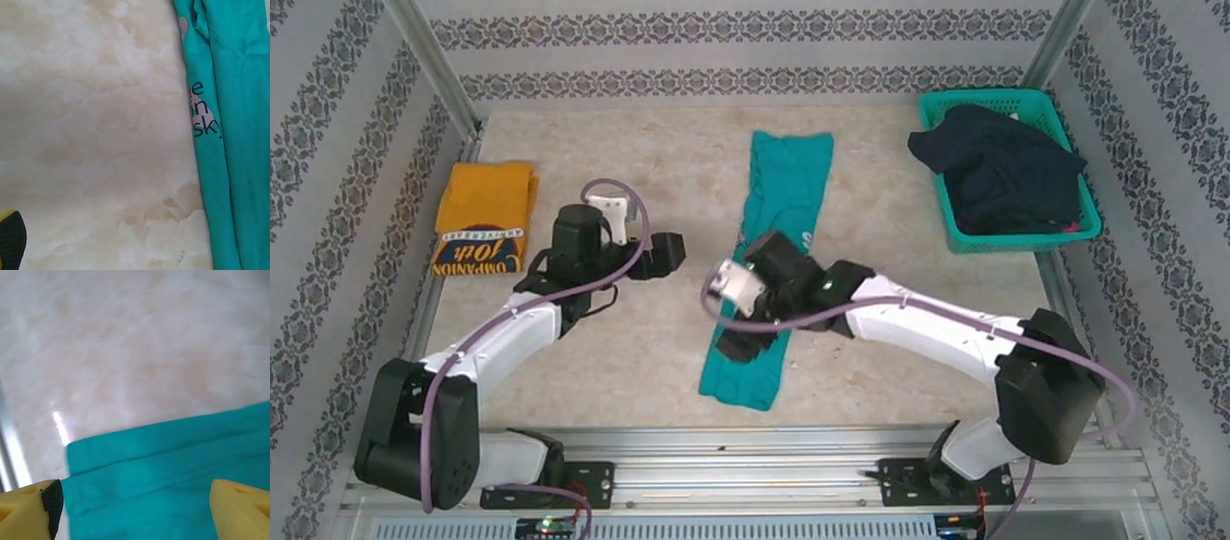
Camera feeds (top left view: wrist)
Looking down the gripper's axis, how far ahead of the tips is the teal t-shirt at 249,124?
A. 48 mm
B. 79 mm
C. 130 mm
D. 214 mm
D. 214 mm

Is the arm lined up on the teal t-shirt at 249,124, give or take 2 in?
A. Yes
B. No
B. No

